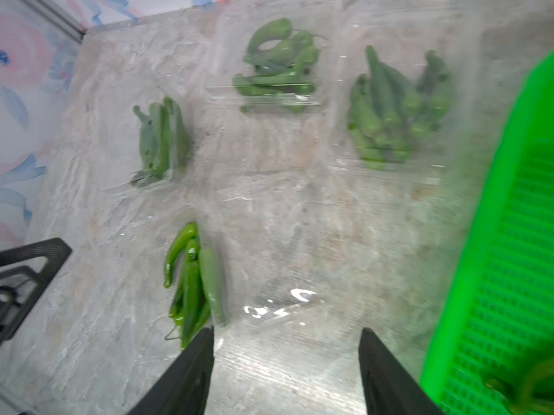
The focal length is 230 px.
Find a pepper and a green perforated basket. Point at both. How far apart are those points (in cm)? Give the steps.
Pepper: at (187, 232), depth ≈ 33.3 cm
Green perforated basket: at (545, 278), depth ≈ 21.9 cm
Difference in the image plane ≈ 38.9 cm
Depth difference = 33.3 − 21.9 = 11.4 cm
Straight-line distance = √(difference in the image plane² + depth difference²) = √(38.9² + 11.4²) = 40.5 cm
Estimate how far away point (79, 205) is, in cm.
44.7
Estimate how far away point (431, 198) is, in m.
0.269
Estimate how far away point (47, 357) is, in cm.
40.8
